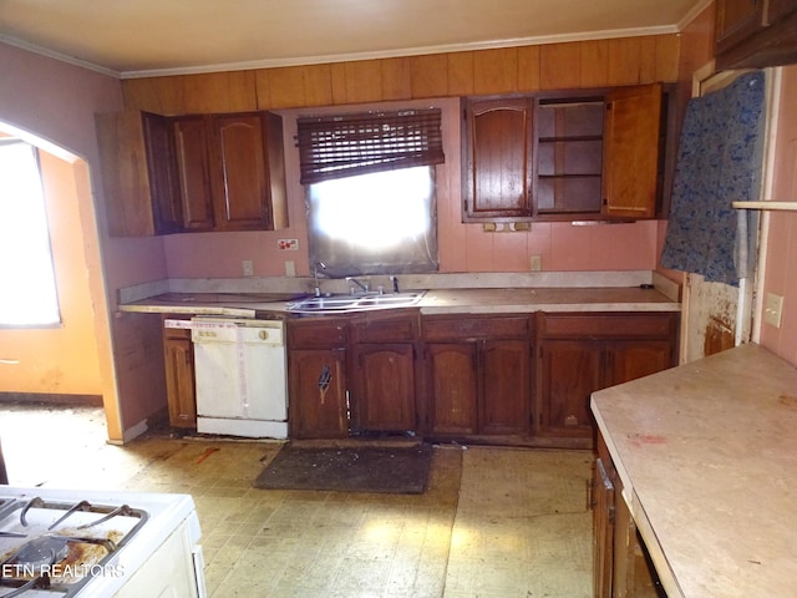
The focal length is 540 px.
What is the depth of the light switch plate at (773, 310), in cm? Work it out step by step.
Edges: (774, 294), (771, 325)
Real size ≈ 11.6 cm
Size in the image = √((774 − 771)² + (325 − 294)²) = 31 px
Distance = focal length × real size ÷ size in the image = 540 × 11.6 ÷ 31 = 202.1 cm
